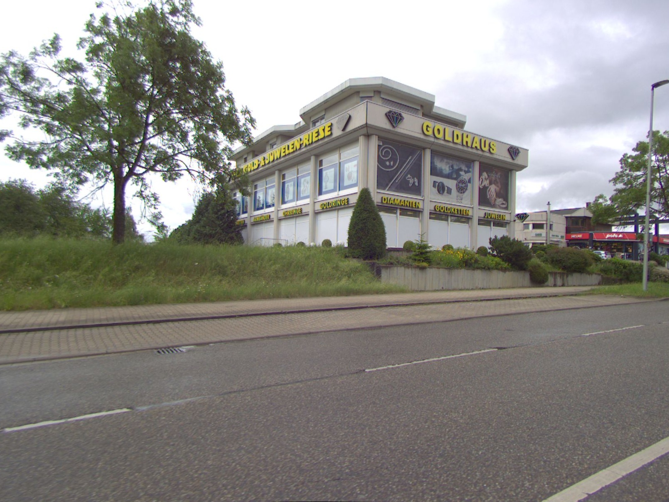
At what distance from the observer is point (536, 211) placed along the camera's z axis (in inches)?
2446

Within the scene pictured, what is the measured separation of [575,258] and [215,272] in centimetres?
2532

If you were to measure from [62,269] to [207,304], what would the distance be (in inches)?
226

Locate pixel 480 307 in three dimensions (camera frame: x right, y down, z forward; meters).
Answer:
(4.74, 1.77, 13.54)

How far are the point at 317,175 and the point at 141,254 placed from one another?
59.0ft

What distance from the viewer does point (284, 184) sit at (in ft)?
121

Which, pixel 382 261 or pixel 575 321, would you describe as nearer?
pixel 575 321

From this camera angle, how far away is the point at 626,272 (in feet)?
105

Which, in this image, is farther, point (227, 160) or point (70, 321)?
point (227, 160)

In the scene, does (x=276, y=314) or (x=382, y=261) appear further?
(x=382, y=261)

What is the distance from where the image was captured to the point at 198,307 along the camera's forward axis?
11200mm

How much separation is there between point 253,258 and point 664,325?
14.2 metres

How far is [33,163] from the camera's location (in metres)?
13.6

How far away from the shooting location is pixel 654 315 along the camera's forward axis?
11974 millimetres

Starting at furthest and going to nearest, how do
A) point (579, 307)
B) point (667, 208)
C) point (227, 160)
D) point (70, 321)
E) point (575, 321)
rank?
1. point (667, 208)
2. point (227, 160)
3. point (579, 307)
4. point (575, 321)
5. point (70, 321)

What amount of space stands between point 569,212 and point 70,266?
6795 cm

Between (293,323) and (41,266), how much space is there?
383 inches

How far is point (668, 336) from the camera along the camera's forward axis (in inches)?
339

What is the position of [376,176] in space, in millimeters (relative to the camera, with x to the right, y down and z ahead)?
(2713, -4683, 27118)

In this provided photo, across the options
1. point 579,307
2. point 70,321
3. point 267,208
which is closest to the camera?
point 70,321

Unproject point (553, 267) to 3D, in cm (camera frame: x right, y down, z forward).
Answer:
(1515, 106, 2894)

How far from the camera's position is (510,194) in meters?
35.0

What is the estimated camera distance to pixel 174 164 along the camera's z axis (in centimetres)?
1444
